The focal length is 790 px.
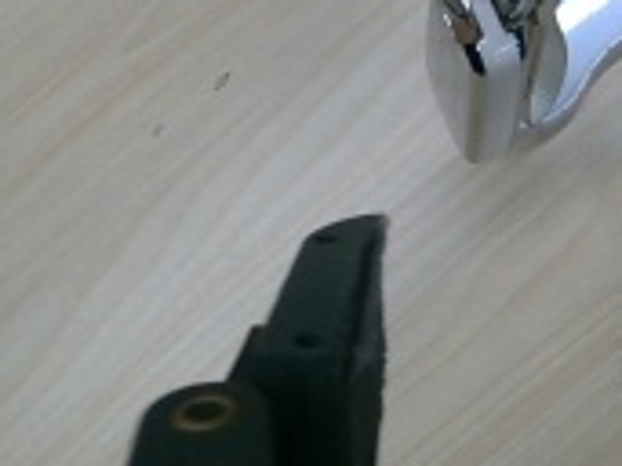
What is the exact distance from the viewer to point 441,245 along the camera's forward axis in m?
0.307

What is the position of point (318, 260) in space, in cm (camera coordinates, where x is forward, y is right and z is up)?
(9.4, 0.1, -0.3)

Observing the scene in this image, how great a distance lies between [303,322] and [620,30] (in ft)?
0.822

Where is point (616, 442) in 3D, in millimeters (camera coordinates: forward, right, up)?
(284, 115, -79)

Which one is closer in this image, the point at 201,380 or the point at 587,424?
the point at 587,424

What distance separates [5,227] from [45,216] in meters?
0.018

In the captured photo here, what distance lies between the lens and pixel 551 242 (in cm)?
29.7

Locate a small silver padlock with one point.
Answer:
(478, 81)

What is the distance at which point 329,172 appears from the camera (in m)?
0.322

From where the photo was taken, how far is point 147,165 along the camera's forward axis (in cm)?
34.2

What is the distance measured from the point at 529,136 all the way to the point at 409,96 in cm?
5.1

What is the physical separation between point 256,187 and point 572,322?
137mm

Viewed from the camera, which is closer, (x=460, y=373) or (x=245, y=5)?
(x=460, y=373)

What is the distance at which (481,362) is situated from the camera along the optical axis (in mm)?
300

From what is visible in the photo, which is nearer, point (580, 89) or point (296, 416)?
point (296, 416)

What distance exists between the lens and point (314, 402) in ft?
0.245

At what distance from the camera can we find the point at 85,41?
13.92 inches

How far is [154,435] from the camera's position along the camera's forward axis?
0.230ft
